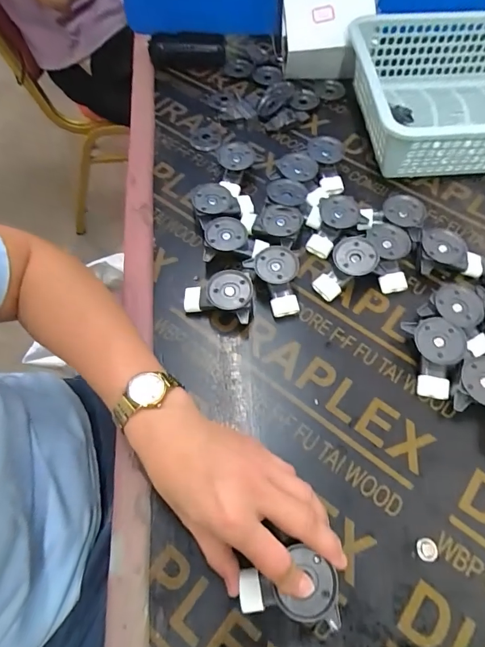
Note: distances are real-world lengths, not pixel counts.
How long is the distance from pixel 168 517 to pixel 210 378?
0.117 meters

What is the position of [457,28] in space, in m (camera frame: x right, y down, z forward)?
(0.275, -0.377, 0.503)

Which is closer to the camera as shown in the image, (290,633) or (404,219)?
(290,633)

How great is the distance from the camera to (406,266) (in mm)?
415

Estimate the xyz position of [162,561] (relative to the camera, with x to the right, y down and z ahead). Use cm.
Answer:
(-5.9, 17.6, 29.0)

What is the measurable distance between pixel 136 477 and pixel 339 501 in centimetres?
16.1

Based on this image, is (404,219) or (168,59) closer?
(404,219)

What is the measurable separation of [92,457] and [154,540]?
0.193 metres

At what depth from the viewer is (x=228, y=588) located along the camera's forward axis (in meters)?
0.274

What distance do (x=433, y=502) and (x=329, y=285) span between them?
207 mm

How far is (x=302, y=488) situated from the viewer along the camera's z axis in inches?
10.67

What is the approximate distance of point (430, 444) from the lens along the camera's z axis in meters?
0.331

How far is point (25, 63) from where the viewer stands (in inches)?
35.42

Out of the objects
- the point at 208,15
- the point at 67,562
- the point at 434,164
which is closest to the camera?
the point at 67,562

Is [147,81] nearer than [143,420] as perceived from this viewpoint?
No

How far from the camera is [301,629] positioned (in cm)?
27.5

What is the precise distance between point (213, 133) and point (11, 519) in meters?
0.466

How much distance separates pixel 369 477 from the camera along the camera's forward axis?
1.044ft

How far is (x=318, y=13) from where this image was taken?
515mm

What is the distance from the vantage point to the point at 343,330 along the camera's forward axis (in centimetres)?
38.2

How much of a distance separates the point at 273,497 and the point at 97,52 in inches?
40.58

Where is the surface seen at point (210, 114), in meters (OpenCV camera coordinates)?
(-0.042, -0.281, 0.530)

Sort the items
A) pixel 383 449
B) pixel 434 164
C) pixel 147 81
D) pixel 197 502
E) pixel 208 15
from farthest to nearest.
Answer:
pixel 208 15
pixel 147 81
pixel 434 164
pixel 383 449
pixel 197 502
